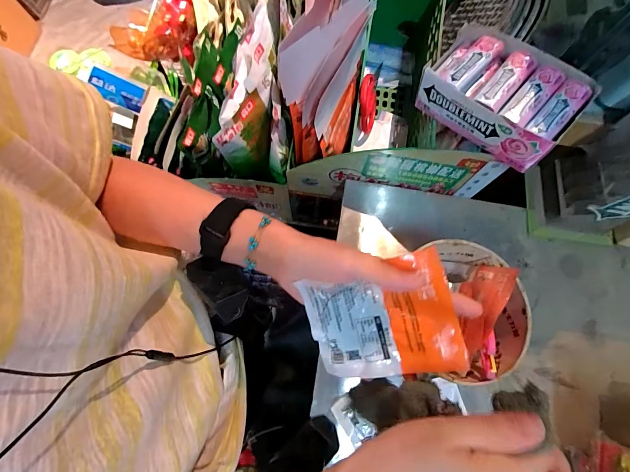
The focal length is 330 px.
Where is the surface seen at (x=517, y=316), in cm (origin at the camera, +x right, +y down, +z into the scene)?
(23.5, 9.3, 38.7)

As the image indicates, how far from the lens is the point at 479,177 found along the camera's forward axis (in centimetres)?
46.8

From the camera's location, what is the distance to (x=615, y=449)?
396 mm

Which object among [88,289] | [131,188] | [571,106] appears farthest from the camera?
[571,106]

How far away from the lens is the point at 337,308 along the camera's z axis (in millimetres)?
274

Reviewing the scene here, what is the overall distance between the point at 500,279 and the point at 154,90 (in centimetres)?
66.9

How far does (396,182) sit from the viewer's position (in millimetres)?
529

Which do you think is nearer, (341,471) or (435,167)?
(341,471)

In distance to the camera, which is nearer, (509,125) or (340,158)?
(509,125)

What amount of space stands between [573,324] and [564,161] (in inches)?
9.68

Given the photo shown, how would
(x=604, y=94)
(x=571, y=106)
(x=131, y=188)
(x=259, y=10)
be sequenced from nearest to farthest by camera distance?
(x=131, y=188), (x=571, y=106), (x=604, y=94), (x=259, y=10)

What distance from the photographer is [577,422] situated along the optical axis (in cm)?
45.0

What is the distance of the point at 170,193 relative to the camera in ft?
0.999

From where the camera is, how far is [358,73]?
51.6 cm

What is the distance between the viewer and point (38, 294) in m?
0.161

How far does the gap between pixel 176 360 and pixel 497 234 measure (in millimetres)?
476

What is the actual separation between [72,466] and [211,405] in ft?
0.422

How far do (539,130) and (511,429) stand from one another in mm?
296

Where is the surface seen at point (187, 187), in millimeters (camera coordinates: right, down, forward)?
(-118, -45, 311)

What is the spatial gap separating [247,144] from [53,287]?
411 millimetres

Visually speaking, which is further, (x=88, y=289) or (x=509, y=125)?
(x=509, y=125)

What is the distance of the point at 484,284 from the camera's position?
14.25 inches

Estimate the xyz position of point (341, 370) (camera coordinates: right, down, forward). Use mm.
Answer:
(22, 114, 281)
